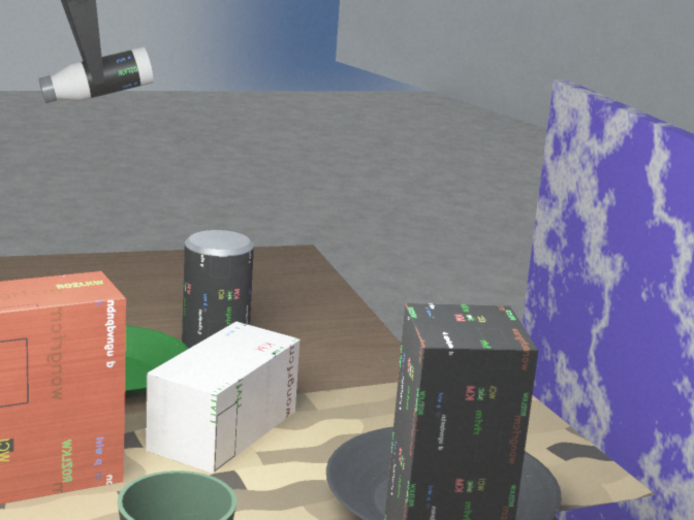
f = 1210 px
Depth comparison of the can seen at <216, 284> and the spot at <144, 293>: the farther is the spot at <144, 293>.
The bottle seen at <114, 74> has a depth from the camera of 54 in.
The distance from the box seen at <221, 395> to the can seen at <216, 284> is 8 in.
